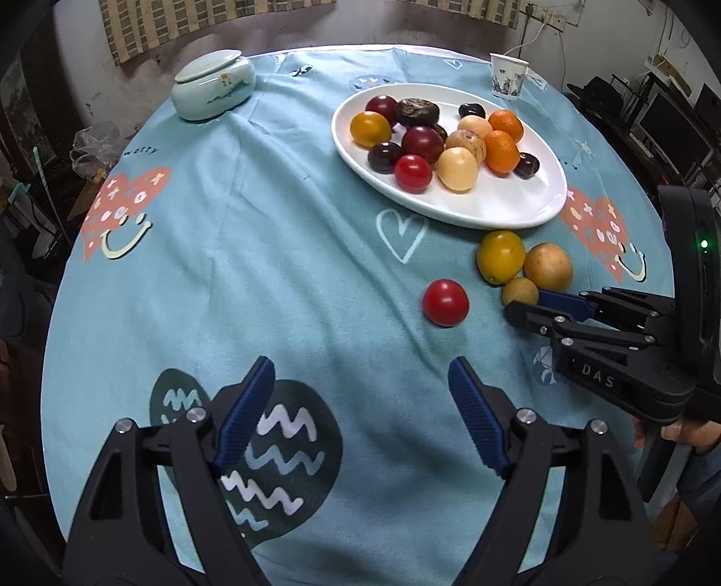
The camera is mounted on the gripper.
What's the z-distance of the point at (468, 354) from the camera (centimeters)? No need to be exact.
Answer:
Approximately 18 cm
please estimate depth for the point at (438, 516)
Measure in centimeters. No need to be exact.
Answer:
Approximately 12 cm
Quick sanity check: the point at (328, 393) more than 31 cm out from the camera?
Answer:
No
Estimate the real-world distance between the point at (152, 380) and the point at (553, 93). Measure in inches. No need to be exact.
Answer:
Approximately 33 in
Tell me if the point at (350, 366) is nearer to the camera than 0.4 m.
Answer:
Yes
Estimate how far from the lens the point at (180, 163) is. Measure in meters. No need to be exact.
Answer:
Approximately 0.26 m
